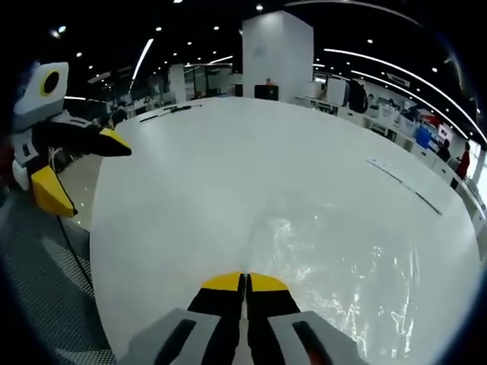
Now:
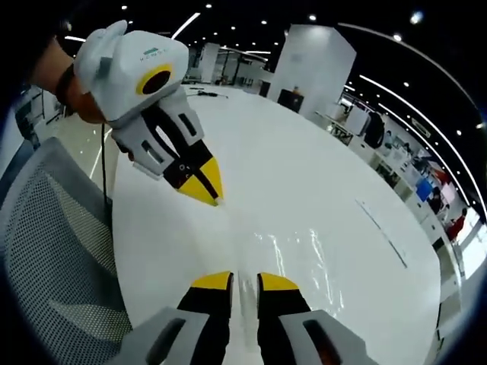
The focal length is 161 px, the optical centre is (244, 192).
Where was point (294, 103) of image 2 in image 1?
[271, 94]
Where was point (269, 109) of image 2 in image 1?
[249, 105]
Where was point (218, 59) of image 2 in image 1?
[186, 78]
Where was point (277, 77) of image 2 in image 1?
[247, 77]
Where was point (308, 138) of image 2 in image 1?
[294, 118]
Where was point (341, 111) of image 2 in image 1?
[318, 88]
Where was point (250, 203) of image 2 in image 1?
[246, 192]
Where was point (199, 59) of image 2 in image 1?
[168, 84]
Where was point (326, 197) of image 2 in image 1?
[333, 164]
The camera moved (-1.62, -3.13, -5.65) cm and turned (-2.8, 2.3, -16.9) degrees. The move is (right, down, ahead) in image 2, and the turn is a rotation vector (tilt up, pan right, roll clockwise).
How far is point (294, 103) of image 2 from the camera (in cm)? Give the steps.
Same point in image 1: (271, 94)
Lens distortion: too large to triangulate
Depth ≈ 195.7 cm
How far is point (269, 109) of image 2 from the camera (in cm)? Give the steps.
Same point in image 1: (249, 105)
Lens distortion: too large to triangulate
Depth ≈ 94.6 cm
